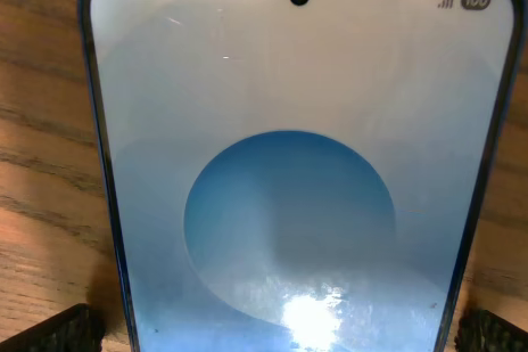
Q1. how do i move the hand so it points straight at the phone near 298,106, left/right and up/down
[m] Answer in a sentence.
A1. Jog 0.004 meters to the right and 0.057 meters up.

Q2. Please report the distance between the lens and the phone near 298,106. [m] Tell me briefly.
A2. About 0.067 meters.

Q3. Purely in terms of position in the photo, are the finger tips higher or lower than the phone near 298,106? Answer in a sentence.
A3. In the photo, the finger tips appear lower than the phone near 298,106.

